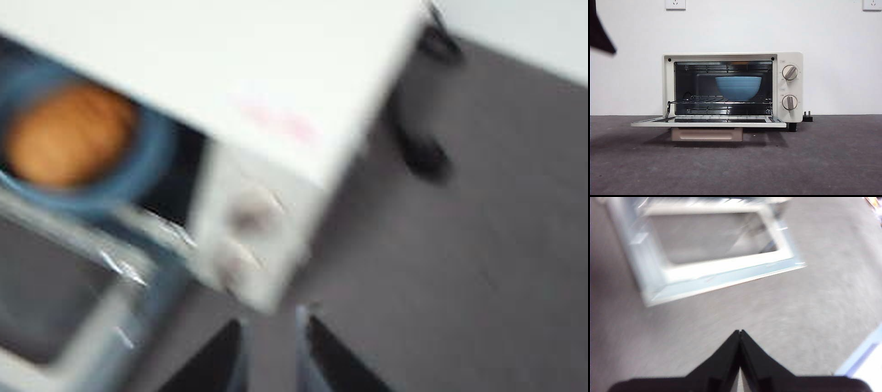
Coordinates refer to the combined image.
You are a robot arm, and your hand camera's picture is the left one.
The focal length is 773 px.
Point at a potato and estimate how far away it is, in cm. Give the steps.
Location: (67, 132)
Endpoints: (47, 92), (96, 179)
Apparent size = sqrt((96 - 47)^2 + (179 - 92)^2) = 100 px
Real size: about 6.4 cm
Distance from the camera = focal length * real size / apparent size = 773 * 6.4 / 100 = 49.5 cm
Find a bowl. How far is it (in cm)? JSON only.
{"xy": [154, 169], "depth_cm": 50.9}
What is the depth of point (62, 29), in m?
0.445
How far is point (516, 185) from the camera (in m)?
0.730
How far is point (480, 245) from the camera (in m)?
0.683
